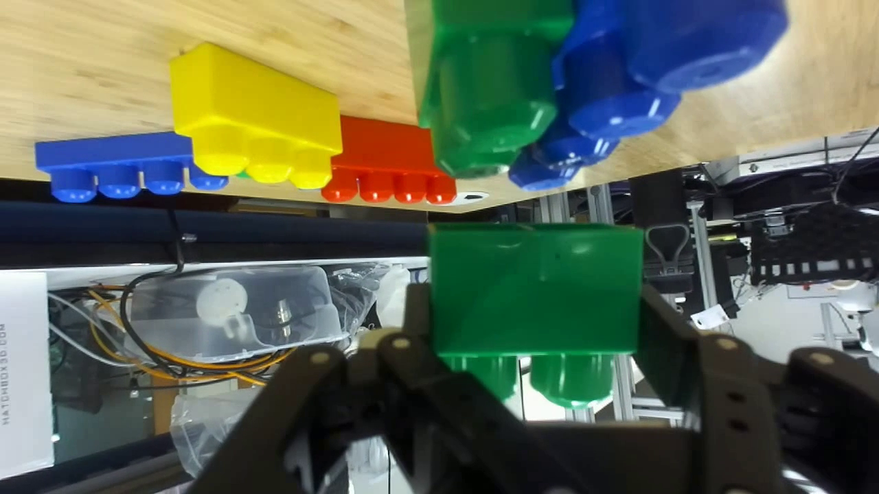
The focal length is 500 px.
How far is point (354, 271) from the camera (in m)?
1.08
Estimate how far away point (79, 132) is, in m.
0.34
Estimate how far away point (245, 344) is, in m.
0.78
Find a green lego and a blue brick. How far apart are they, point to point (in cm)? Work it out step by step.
Green lego: at (535, 283), depth: about 14.5 cm
Blue brick: at (90, 165), depth: about 35.3 cm
Gap across the image: about 28.1 cm
Depth gap = 35.3 - 14.5 = 20.8 cm
Total distance = sqrt(gap across the image^2 + depth gap^2) = sqrt(28.1^2 + 20.8^2) = 35.0 cm
